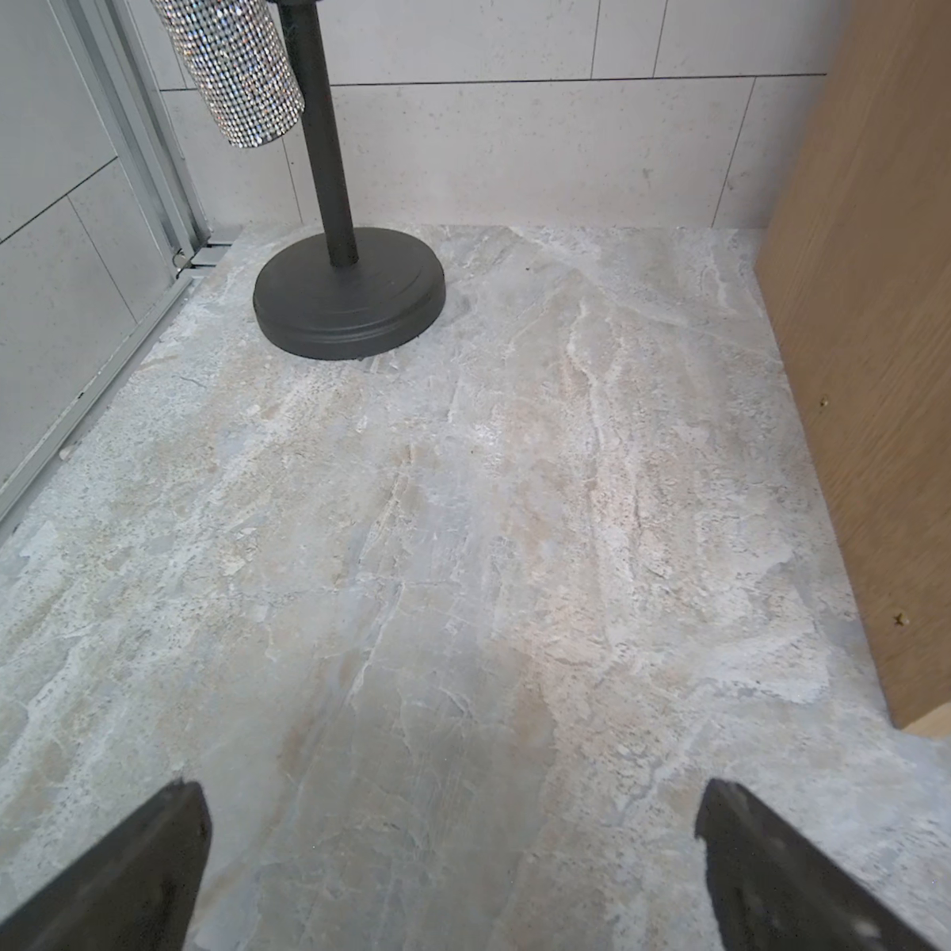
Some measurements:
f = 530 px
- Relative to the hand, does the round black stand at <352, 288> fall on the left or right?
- left
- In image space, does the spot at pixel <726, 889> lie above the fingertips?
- no
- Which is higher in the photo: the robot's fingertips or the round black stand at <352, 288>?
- the round black stand at <352, 288>
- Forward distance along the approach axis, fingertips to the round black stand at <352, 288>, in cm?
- 25.1 cm
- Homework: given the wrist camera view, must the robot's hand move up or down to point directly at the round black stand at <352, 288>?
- up
